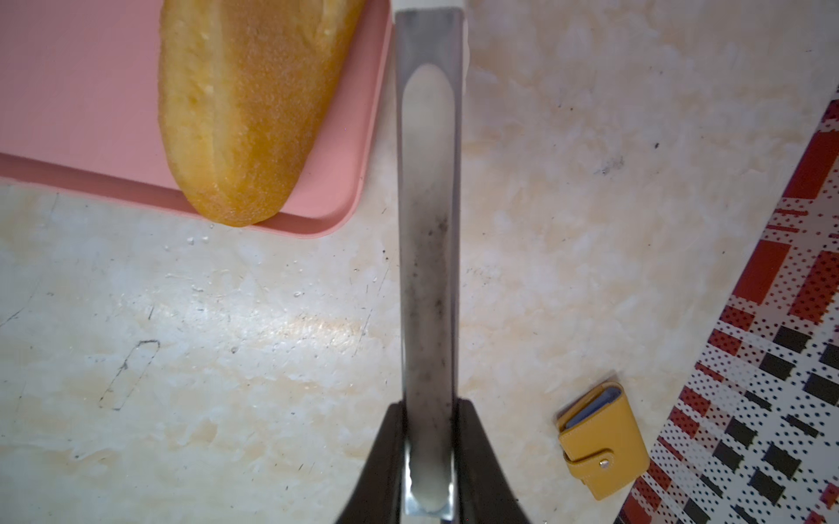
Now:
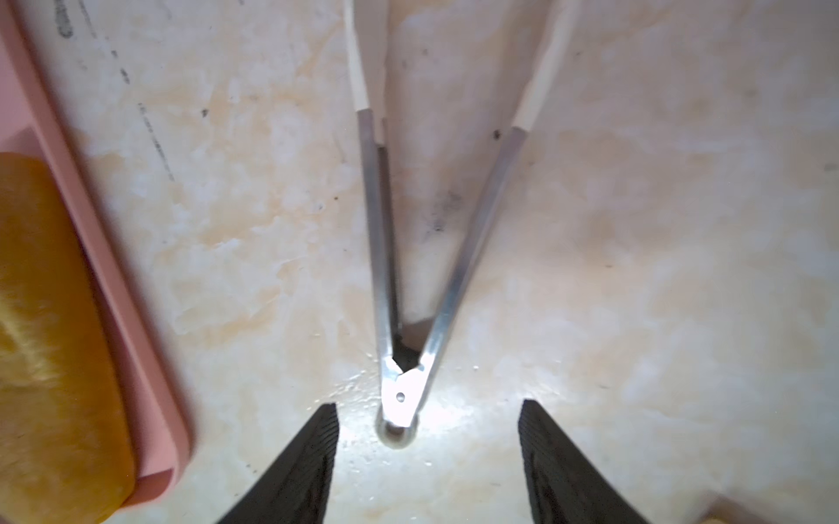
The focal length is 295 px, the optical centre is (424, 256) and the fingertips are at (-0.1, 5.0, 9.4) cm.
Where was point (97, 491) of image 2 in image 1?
[279, 192]
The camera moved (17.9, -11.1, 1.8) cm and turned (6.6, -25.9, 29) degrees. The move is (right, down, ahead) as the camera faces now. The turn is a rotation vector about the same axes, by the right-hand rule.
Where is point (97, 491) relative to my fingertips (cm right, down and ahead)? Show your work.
Match in image 1: (279, 192)
Lens distortion: small
Corrected for the turn = (279, 192) rotated by (-6.6, 25.9, -29) degrees = (415, 269)
Parallax in x = 415 - 97 = 318 px
Pixels from centre = 415 - 424 = -9 px
Depth = (focal length * move right - pixels from centre * move ahead) / parallax = (295 * 17.9 - (-9) * 1.8) / 318 = (5280.5 - (-16.2)) / 318 = 5296.7 / 318 = 16.7 cm
Right of the camera ≈ -18.6 cm
Down from the camera ≈ 12.5 cm
From the fingertips = (right, down, depth) - fingertips = (-18.6, 12.5, 16.7) - (-0.1, 5.0, 9.4) = (-18.5, 7.5, 7.3) cm
Between the fingers? no
